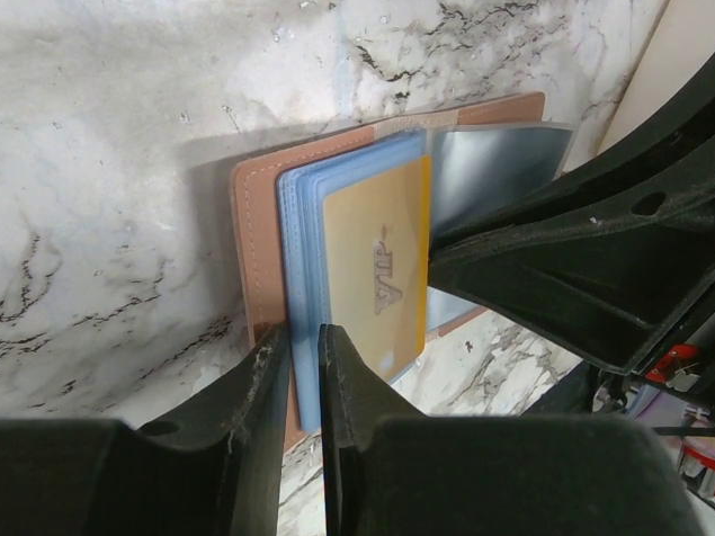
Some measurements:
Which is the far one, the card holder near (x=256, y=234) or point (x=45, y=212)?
The card holder near (x=256, y=234)
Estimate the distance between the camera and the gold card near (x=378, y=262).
168 millimeters
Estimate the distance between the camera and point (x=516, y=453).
33 millimeters
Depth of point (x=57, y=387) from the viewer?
125 millimeters
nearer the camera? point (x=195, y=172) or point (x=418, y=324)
Point (x=195, y=172)
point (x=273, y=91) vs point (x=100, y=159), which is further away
Point (x=273, y=91)
